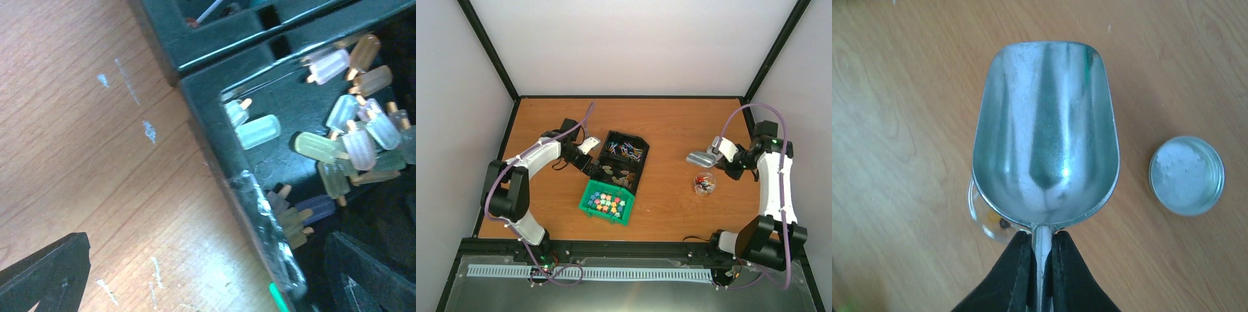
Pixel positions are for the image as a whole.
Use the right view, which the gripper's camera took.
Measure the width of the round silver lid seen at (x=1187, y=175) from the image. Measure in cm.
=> 8.9 cm
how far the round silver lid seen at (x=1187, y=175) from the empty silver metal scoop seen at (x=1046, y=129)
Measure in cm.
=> 23.2 cm
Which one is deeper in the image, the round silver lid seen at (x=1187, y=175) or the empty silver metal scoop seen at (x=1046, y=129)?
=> the round silver lid
